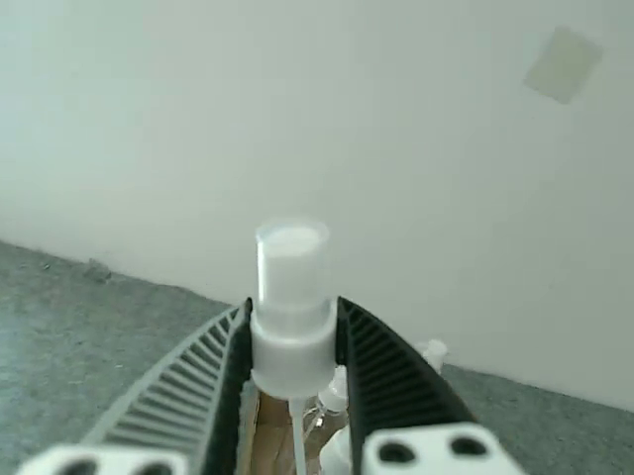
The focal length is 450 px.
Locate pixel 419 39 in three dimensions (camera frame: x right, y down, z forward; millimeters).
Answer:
(103, -200, 446)

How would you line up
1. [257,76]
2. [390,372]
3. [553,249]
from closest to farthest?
[390,372], [257,76], [553,249]

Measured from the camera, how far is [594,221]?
0.513m

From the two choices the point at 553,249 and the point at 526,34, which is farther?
the point at 553,249

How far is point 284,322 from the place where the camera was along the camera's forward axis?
0.115m

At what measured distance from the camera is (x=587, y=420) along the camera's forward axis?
58.0cm

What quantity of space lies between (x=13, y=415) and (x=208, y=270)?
0.251 meters

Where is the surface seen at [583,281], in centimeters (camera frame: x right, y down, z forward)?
(32.6, 5.0, 54.4)

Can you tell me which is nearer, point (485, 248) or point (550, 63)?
point (550, 63)

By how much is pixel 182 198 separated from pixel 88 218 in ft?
0.380

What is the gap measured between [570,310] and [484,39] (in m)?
0.344

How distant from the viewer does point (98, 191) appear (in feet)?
1.677

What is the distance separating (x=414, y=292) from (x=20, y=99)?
1.618 ft

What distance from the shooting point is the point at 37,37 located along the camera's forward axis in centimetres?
44.9

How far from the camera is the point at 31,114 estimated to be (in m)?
0.479

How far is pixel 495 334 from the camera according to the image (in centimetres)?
57.9

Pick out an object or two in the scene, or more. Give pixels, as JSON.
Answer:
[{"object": "thin tube", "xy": [297, 435]}]

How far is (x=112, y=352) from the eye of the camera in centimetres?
42.9
